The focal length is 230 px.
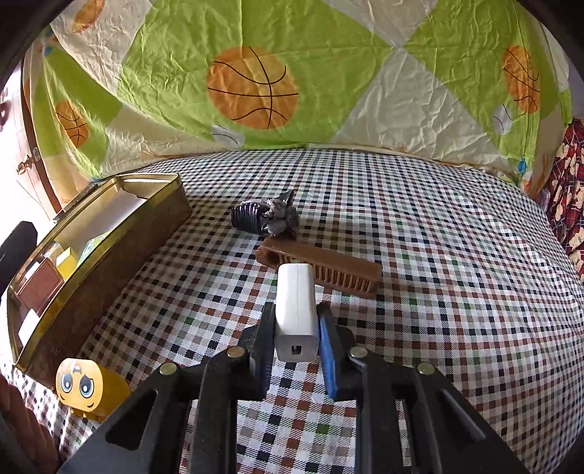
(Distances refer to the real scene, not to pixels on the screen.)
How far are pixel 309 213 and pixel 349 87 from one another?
0.761 ft

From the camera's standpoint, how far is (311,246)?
0.547 ft

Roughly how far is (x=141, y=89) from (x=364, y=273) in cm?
49.6

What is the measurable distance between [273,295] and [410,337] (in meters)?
0.105

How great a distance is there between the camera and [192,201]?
0.908ft

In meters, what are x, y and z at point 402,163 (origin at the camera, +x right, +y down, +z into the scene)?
(0.184, -0.149, 0.331)

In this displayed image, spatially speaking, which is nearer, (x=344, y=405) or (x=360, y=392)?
(x=360, y=392)

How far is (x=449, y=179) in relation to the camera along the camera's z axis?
296 mm

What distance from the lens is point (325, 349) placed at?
0.271 ft

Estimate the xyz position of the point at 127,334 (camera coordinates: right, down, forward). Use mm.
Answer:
(-135, 67, 136)

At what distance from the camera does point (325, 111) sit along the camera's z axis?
31.4cm

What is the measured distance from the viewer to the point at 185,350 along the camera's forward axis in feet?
0.433

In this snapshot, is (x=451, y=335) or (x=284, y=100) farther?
(x=284, y=100)

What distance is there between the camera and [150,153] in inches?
15.65

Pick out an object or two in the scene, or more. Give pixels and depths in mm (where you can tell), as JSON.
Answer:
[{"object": "brown brush", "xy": [339, 268], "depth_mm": 151}, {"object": "checked table", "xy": [438, 292], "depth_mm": 156}, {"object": "yellow face box", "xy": [86, 388]}, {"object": "black clip", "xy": [265, 215], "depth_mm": 163}, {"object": "white adapter", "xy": [296, 303], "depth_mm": 108}]

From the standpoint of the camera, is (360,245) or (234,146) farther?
(234,146)

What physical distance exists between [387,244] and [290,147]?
0.275 metres

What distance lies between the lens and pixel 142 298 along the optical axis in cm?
16.2
